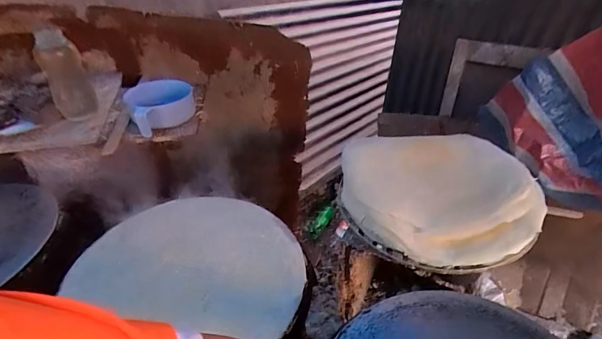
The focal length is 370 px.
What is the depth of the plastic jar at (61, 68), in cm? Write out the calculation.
Edges: (44, 27), (84, 119)
Actual span ≈ 22.4 cm
Span in the image = √((84 - 44)² + (119 - 27)²) = 100 px
Depth = focal length × actual span / span in the image = 370 × 22.4 / 100 = 82.9 cm
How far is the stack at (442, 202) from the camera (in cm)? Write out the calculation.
Edges: (341, 206), (545, 199)
Actual span ≈ 41.1 cm
Span in the image = √((545 - 341)² + (206 - 199)²) = 204 px
Depth = focal length × actual span / span in the image = 370 × 41.1 / 204 = 74.5 cm
